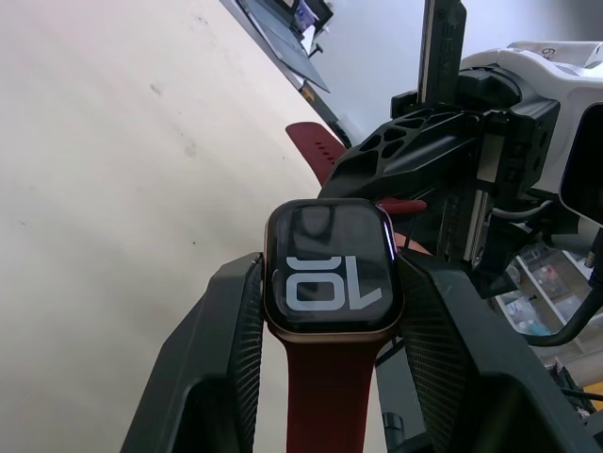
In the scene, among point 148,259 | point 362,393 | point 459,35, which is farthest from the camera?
point 148,259

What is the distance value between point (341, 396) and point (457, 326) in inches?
1.72

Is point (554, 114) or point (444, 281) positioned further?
point (554, 114)

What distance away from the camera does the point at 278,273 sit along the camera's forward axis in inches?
3.58

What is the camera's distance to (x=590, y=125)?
13.0cm

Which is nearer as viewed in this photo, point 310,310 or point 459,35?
point 310,310

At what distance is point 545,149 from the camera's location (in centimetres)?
14.0

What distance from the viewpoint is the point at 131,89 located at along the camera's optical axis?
26.4cm

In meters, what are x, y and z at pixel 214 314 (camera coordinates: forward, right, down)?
(0.069, -0.016, 0.017)

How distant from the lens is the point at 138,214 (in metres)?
0.20

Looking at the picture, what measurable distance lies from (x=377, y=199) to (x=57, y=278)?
0.404 feet

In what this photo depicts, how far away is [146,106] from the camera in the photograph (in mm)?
266

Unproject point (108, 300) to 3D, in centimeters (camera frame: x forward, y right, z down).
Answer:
(15.2, -7.9, 3.1)

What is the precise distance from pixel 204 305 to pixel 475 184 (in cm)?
11.9

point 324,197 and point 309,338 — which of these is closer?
point 309,338

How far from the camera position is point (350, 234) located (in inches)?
3.88

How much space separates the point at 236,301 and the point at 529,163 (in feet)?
0.40

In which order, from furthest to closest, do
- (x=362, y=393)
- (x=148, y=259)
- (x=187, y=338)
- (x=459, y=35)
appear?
(x=148, y=259)
(x=459, y=35)
(x=362, y=393)
(x=187, y=338)

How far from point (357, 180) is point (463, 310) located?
0.06 metres

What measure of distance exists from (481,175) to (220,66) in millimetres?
372

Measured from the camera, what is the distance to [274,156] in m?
0.40

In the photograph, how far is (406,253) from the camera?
9.3cm

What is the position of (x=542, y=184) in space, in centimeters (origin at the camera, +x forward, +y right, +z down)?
(15.1, 10.0, -1.7)
